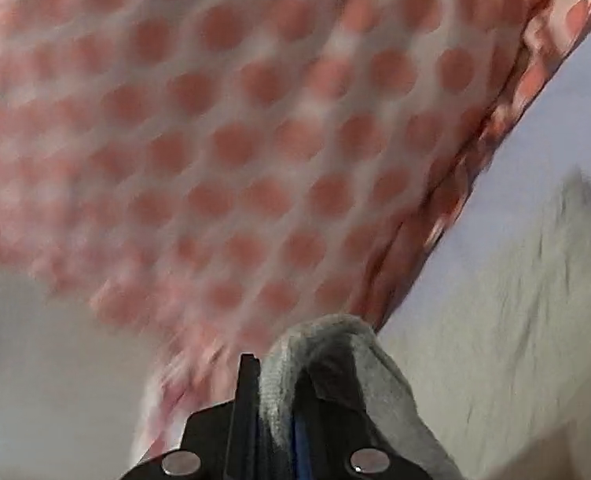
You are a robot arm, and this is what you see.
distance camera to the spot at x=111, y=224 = 0.34 meters
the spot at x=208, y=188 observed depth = 0.32 meters
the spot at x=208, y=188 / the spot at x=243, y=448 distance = 0.25 meters
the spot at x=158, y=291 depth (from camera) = 0.37 meters
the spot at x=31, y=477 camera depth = 0.76 meters
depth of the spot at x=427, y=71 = 0.27 meters
